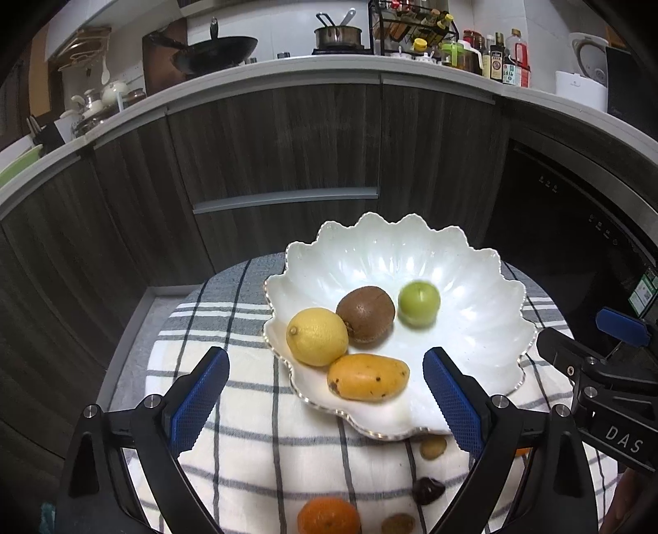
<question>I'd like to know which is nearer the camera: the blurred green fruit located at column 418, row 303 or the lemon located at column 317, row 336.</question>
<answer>The lemon</answer>
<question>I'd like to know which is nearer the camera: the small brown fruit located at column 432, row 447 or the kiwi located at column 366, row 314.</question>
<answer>The small brown fruit</answer>
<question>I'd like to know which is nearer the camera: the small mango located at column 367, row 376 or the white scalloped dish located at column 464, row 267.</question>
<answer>The small mango</answer>
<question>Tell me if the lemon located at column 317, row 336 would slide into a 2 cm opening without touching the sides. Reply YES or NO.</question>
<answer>NO</answer>
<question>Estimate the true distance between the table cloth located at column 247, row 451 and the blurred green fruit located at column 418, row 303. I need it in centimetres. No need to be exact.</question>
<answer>23 cm</answer>
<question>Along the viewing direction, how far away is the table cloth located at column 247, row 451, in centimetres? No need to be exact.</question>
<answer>19 cm</answer>
